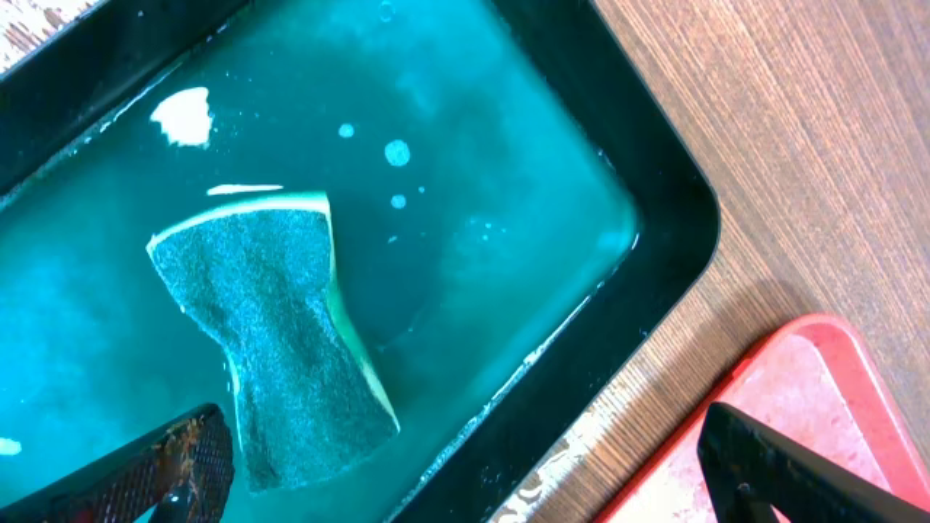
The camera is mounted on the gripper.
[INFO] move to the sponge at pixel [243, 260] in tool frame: left: 6.6 cm / up: 1.1 cm / forward: 5.5 cm
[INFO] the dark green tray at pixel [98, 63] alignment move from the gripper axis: left: 10.1 cm / up: 6.5 cm
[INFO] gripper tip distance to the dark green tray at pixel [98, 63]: 13.9 cm
